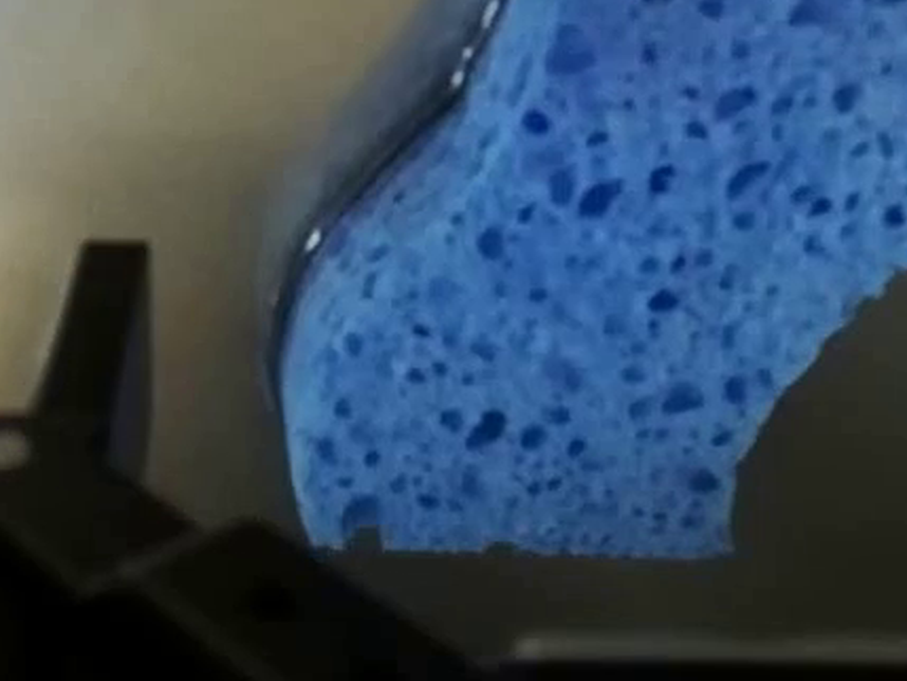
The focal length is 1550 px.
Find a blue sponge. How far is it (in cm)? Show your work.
Location: (664, 155)
Opposite edges: (411, 91), (880, 294)
Size in pixels = √((880 − 411)² + (294 − 91)²) = 511 px
True size ≈ 6.7 cm
Distance = focal length × true size / size in pixels = 1550 × 6.7 / 511 = 20.3 cm
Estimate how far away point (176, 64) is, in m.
0.199
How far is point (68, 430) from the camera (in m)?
0.121
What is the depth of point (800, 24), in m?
0.180
